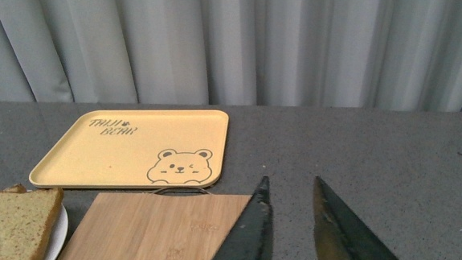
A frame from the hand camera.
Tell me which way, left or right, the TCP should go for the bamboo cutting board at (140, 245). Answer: left
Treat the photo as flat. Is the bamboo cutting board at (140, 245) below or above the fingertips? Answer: below
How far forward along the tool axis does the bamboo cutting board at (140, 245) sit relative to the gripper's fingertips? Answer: around 7.2 inches
